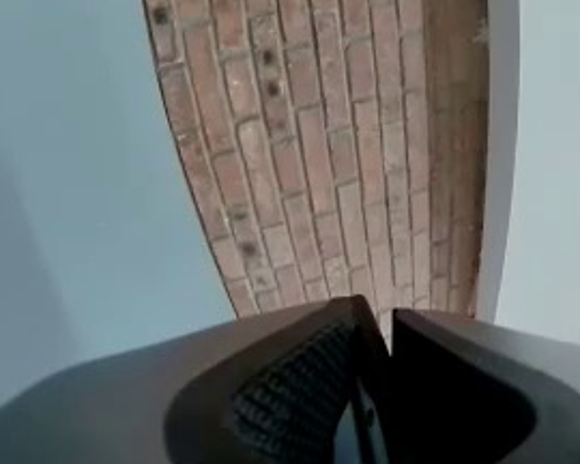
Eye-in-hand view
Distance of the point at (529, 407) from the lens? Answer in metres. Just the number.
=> 0.054
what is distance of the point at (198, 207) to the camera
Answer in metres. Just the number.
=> 0.695
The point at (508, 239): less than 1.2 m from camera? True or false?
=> True.
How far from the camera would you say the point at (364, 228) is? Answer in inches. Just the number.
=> 30.2
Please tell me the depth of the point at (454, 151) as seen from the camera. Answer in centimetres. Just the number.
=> 67.9
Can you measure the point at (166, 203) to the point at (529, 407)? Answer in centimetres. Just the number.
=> 57.8
